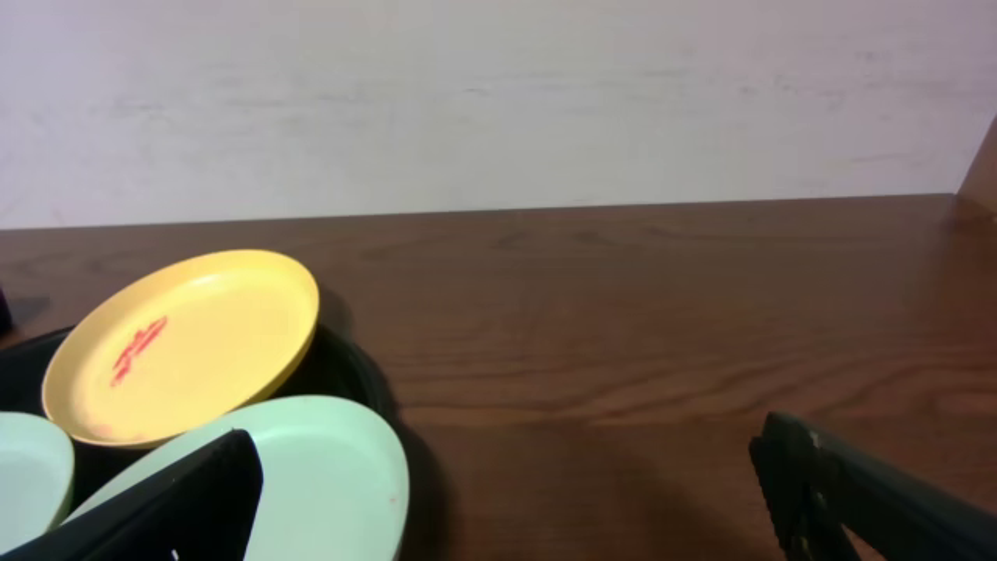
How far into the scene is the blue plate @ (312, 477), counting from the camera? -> Roughly 11.2 inches from the viewpoint.
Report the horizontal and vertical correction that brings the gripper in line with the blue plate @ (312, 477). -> That's 4.1 inches left and 5.9 inches down.
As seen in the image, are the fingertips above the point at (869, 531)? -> Yes.
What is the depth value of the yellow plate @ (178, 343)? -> Roughly 14.9 inches.
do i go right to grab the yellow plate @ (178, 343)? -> no
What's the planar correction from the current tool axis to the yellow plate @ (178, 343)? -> It's 9.4 inches left and 5.1 inches down.
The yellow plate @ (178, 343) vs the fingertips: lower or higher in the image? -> In the image, the yellow plate @ (178, 343) appears higher than the fingertips.
